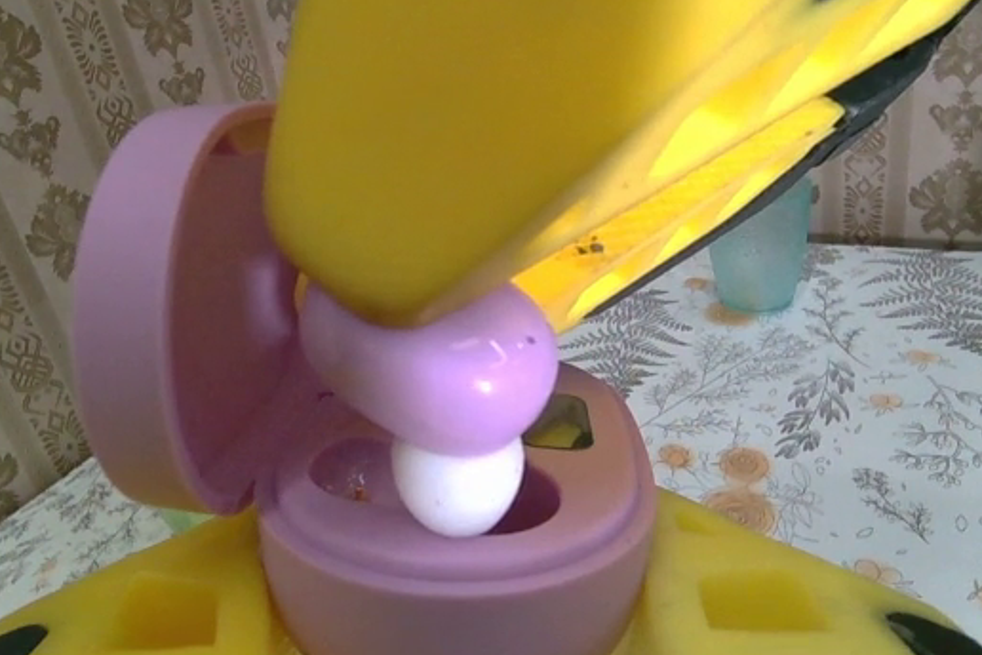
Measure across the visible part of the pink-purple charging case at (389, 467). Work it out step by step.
Physical size ≈ 5.7 cm
Edges: (87, 217), (610, 651)
Size in the image = sqrt((610 - 87)^2 + (651 - 217)^2) = 680 px
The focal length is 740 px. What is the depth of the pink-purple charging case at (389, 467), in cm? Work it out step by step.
Distance = focal length * physical size / size in the image = 740 * 5.7 / 680 = 6.2 cm
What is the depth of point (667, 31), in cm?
4.0
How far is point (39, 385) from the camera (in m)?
0.55
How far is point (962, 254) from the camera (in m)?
0.59
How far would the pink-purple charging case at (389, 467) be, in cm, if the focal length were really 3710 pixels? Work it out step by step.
Distance = focal length * physical size / size in the image = 3710 * 5.7 / 680 = 31.1 cm
